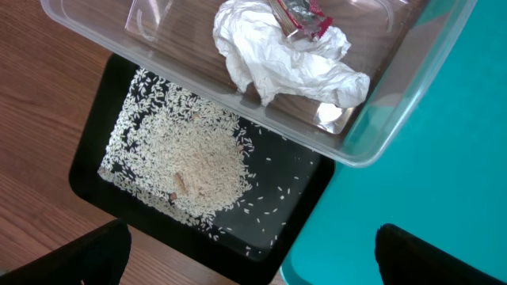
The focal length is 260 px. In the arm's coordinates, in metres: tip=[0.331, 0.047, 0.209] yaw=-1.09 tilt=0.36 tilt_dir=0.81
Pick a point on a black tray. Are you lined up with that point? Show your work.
Black tray: pixel (250, 269)
Where the gripper would land: (276, 150)
Gap right in the image ~ -0.028 m
Gap up in the image ~ -0.150 m
Image right, in the arm's axes = (cos(yaw), sin(yaw)) = (cos(-1.09), sin(-1.09)) = (0.462, -0.887)
Image up, in the arm's axes = (-sin(yaw), cos(yaw)) = (0.887, 0.462)
Move = gap right * image right + gap up * image up = -0.028 * (0.462, -0.887) + (-0.150) * (0.887, 0.462) = (-0.146, -0.044) m
New position = tip + move = (0.331, 0.047) + (-0.146, -0.044) = (0.185, 0.003) m
Length of the move = sqrt((-0.146)**2 + (-0.044)**2) = 0.152 m
Lined up (within 0.02 m)? 0.152 >= 0.02, so no
